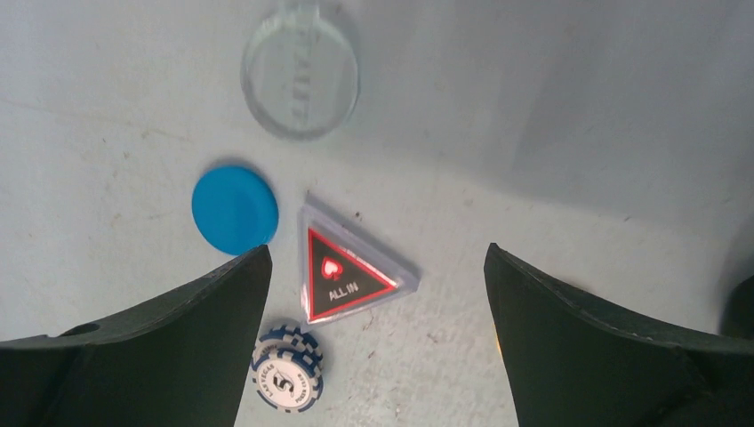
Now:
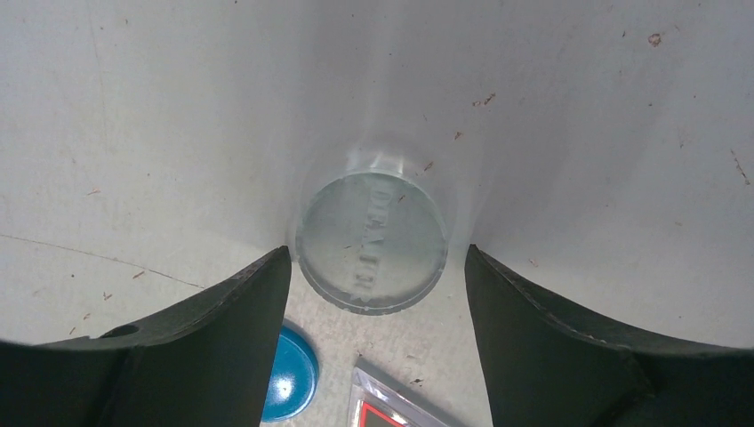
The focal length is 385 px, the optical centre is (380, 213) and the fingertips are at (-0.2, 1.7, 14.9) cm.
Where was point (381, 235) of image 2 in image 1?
[307, 74]
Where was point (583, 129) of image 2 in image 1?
out of view
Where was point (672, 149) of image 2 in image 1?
out of view
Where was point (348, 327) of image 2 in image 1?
[296, 165]
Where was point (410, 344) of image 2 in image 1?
[346, 179]
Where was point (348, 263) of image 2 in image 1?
[286, 102]
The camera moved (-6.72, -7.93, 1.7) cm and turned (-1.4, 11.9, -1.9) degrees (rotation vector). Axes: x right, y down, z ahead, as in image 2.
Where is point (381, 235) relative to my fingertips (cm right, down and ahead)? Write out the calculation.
Same point in image 1: (307, 74)
Lens distortion: small
With the camera's turn undone = (307, 74) rotated by (1.4, -11.9, 1.9) degrees = (224, 50)
Disparity in y = 50 − 235 = -185 px
Pixels from centre = 50 − 213 = -163 px
Depth = (focal length × move down − pixels from centre × move ahead) ÷ disparity = (385 × (-7.93) − (-163) × 1.7) ÷ (-185) = (-3053.05 − (-277.1)) ÷ (-185) = -2775.95 ÷ (-185) = 15.0 cm
Right of the camera = (x − centre x) × depth ÷ focal length = (381 − 380) × 15.0 ÷ 385 = 0.0 cm
Down from the camera = (y − centre y) × depth ÷ focal length = (235 − 213) × 15.0 ÷ 385 = 0.9 cm
From the fingertips = (right, down, depth) − fingertips = (0.0, 0.9, 15.0) − (-0.2, 1.7, 14.9) = (0.2, -0.8, 0.1) cm
Between the fingers? maybe
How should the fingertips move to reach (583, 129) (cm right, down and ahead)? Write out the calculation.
Same point in image 1: out of view, so can't triangulate
Depth by eye ≈ 13.4 cm
Right of the camera ≈ 7.2 cm
Down from the camera ≈ -3.0 cm
From the fingertips = (right, down, depth) − fingertips = (7.2, -3.0, 13.4) − (-0.2, 1.7, 14.9) = (7.4, -4.7, -1.5) cm
Between the fingers? no
